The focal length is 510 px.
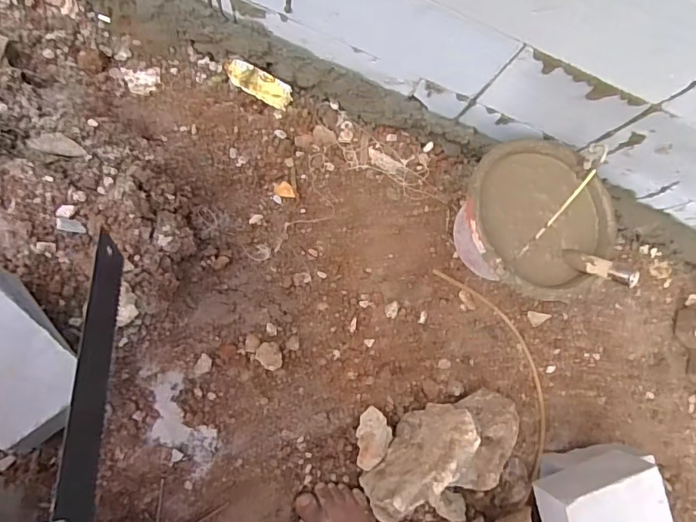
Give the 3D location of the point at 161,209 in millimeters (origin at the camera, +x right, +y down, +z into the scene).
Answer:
(-308, -84, 850)

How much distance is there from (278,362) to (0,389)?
373mm

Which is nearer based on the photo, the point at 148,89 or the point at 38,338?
the point at 38,338

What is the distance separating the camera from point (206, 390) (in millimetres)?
765

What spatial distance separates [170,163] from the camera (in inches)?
37.62

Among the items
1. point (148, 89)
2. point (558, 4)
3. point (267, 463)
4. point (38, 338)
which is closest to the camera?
point (38, 338)

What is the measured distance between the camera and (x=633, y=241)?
1228 millimetres

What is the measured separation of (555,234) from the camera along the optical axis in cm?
96.6

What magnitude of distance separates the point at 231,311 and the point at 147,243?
168mm

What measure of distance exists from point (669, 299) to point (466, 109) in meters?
0.725

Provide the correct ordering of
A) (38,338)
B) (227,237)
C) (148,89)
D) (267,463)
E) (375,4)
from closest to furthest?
(38,338) < (267,463) < (375,4) < (227,237) < (148,89)

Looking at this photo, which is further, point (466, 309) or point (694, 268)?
point (694, 268)

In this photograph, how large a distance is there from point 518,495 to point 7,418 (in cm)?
90.8

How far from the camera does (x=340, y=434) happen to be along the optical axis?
2.846 ft

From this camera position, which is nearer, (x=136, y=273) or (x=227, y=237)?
(x=136, y=273)

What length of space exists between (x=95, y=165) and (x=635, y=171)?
3.322 ft

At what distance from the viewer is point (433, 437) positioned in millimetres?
833

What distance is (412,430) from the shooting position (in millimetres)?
878

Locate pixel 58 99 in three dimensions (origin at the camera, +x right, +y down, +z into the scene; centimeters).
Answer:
(-55.2, -30.8, 98.5)

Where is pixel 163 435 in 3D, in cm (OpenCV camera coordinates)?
(-25.8, 24.4, 71.6)

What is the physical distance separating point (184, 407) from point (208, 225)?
0.338 metres

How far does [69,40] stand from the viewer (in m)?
1.063

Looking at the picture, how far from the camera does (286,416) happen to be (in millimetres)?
823
